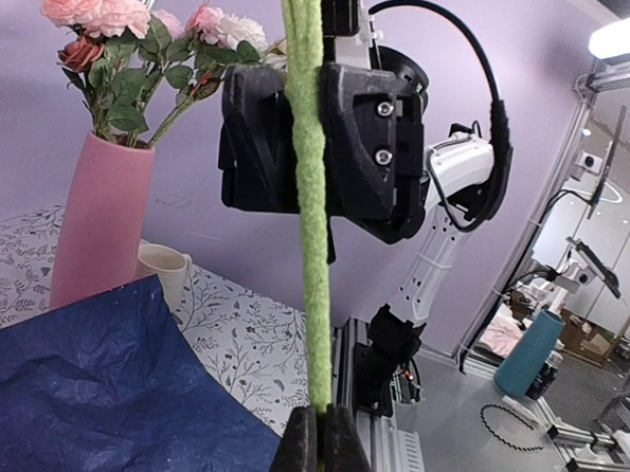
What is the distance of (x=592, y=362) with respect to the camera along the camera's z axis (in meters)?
3.528

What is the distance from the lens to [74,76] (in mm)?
309

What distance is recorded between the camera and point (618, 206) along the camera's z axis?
300.5 centimetres

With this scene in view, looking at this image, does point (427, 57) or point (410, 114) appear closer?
point (410, 114)

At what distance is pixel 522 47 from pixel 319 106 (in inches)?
31.70

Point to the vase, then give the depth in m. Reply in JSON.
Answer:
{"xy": [94, 221], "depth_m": 0.358}

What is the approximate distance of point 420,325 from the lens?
546 mm

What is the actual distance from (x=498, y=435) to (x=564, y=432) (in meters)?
0.217

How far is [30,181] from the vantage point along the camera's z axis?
0.593m

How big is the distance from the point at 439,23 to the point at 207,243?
2.364ft

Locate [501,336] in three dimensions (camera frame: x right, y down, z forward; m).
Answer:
(0.543, 0.291, 0.930)

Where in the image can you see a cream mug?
[165, 269]

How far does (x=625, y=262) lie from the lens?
313.5cm

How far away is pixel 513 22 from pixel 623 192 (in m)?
3.762

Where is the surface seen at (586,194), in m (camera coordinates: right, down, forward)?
(0.632, -0.098, 0.675)

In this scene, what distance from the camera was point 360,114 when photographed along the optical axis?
0.145 meters

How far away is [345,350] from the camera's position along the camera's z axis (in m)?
0.684

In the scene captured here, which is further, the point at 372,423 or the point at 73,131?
the point at 73,131

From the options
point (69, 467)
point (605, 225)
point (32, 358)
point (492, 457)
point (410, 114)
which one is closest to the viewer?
point (410, 114)
